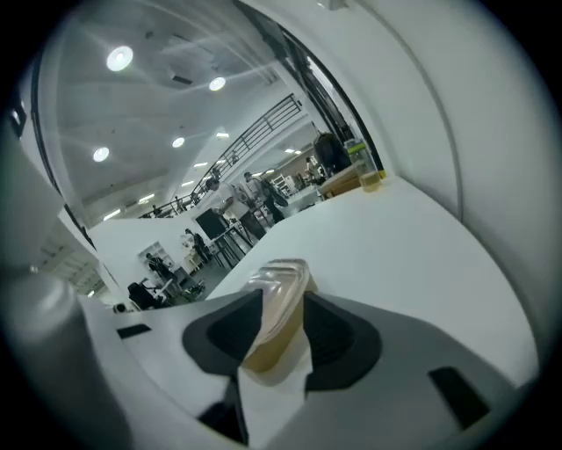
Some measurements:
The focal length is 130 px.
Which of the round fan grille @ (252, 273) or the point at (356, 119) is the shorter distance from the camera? This photo doesn't show any round fan grille.
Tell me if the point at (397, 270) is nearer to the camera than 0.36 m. Yes
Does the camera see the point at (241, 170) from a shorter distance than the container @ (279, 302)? No
